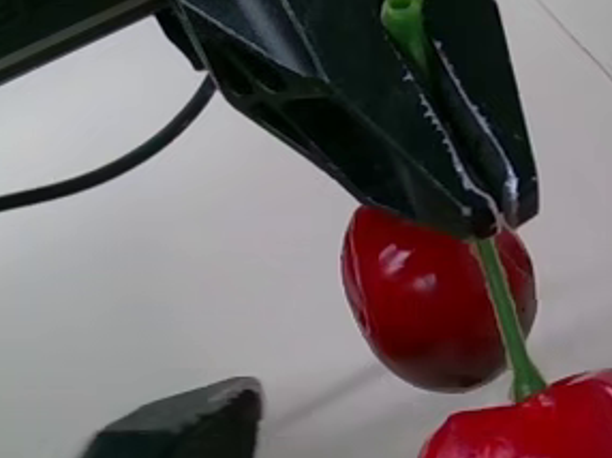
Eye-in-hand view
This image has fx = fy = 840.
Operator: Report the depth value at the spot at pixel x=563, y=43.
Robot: 48.0 cm.
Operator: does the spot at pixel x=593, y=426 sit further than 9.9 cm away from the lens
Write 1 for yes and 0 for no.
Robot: 0
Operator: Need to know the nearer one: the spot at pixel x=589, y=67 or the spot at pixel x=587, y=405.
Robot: The spot at pixel x=587, y=405, by the look of it.
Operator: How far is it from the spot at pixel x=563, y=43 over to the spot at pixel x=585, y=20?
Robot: The distance is about 2.3 cm.
